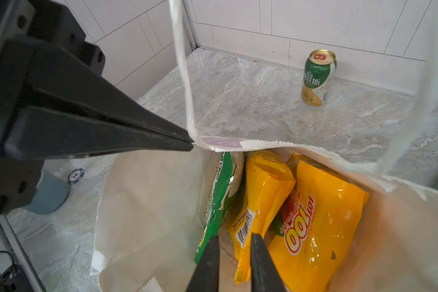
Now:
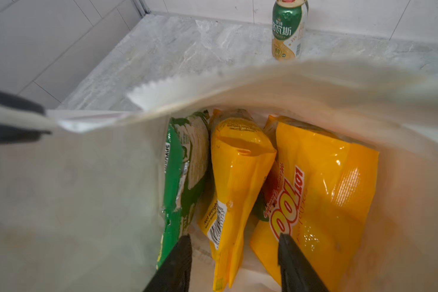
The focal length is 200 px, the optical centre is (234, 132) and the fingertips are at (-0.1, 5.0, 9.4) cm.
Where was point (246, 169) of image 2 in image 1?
[272, 189]
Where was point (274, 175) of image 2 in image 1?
[292, 200]
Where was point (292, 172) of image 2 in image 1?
[306, 199]
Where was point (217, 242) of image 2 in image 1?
[243, 241]
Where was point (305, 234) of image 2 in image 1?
[311, 247]
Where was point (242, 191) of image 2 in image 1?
[268, 204]
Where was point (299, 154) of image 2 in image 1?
[312, 186]
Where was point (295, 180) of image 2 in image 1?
[308, 205]
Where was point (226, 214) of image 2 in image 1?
[254, 219]
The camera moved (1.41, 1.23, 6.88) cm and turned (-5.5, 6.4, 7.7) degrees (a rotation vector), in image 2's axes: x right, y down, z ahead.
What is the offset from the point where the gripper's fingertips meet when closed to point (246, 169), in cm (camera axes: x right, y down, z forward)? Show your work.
Same point in image 1: (272, 189)
Lens distortion: small
With the camera's turn undone = (272, 189) rotated by (5.5, -6.4, -7.7) degrees = (254, 164)
Shift in x = 254 − 246 = 8 px, too small to triangulate
Estimated depth ≈ 14.1 cm
Right of the camera = (x − centre x) × depth ÷ focal length = (246 − 234) × 14.1 ÷ 200 = 0.8 cm
Down from the camera = (y − centre y) × depth ÷ focal length = (169 − 132) × 14.1 ÷ 200 = 2.6 cm
From the fingertips = (right, down, depth) − fingertips = (0.8, 2.6, 14.1) − (-0.1, 5.0, 9.4) = (0.9, -2.4, 4.7) cm
If I closed now, would that point be between the fingertips? no
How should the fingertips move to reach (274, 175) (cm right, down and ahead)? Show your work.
Same point in image 1: (292, 200)
Lens distortion: small
With the camera's turn undone = (292, 200) rotated by (5.5, -6.4, -7.7) degrees = (274, 171)
Shift in y = 171 − 175 = -4 px, too small to triangulate
Estimated depth ≈ 17.8 cm
Right of the camera ≈ 3.5 cm
Down from the camera ≈ 3.6 cm
From the fingertips = (right, down, depth) − fingertips = (3.5, 3.6, 17.8) − (-0.1, 5.0, 9.4) = (3.6, -1.4, 8.4) cm
If I closed now, would that point be between the fingertips? no
